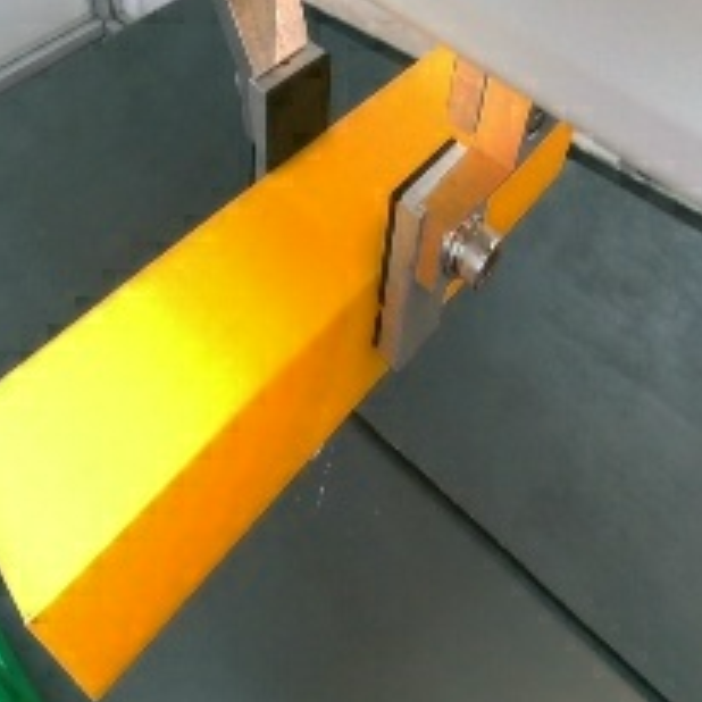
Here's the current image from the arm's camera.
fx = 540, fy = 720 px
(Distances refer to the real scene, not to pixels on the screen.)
The vector from point (5, 155) to point (482, 533) has a length of 40cm.
The distance between the lens and point (550, 216) is 39cm.
Looking at point (216, 267) and point (700, 267), the camera sits closer to point (216, 267).
Along the camera's viewing axis, point (482, 533) is 40cm out.
Point (5, 155) has a depth from the camera of 36cm.
